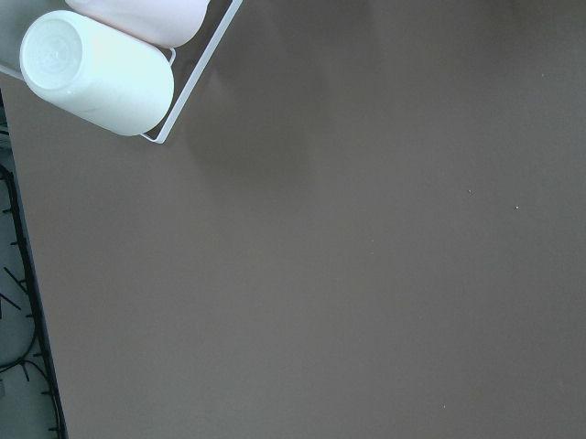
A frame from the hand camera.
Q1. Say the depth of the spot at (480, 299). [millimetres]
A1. around 379 mm

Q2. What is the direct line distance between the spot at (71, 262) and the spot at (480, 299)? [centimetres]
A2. around 40.1 cm

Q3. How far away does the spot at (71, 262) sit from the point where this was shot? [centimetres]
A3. around 44.1 cm

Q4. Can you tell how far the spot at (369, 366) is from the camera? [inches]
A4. around 15.6 in

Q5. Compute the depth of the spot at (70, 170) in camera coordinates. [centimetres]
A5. around 43.8 cm

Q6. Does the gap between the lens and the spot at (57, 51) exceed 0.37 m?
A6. no

